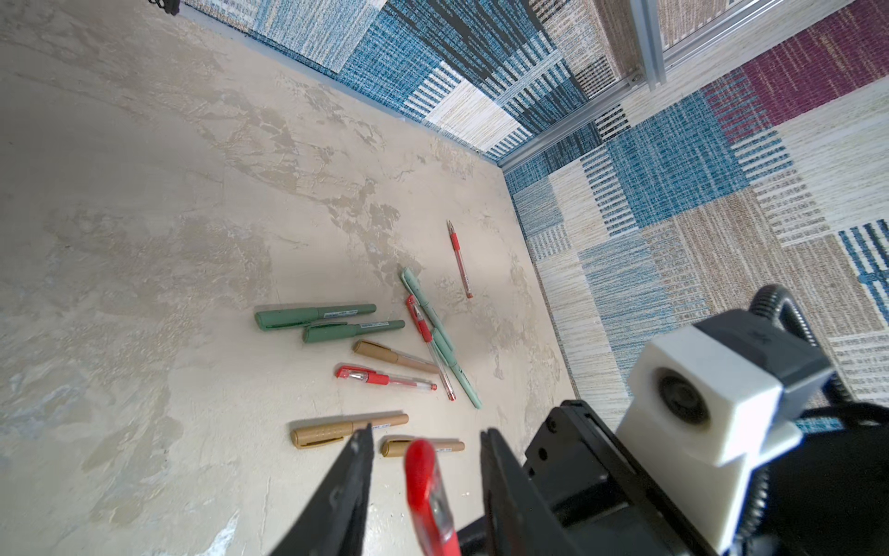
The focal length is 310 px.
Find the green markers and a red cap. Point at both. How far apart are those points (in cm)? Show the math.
Green markers: pixel (315, 317), depth ≈ 32.0 cm
Red cap: pixel (426, 481), depth ≈ 8.4 cm
Offset across the image ≈ 11.4 cm
Depth offset = 32.0 - 8.4 = 23.6 cm
Distance = √(offset across the image² + depth offset²) = √(11.4² + 23.6²) = 26.2 cm
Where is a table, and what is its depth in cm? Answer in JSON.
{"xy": [144, 240], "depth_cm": 24.6}
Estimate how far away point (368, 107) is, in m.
0.515
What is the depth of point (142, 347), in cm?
22.5
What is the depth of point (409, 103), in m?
0.606
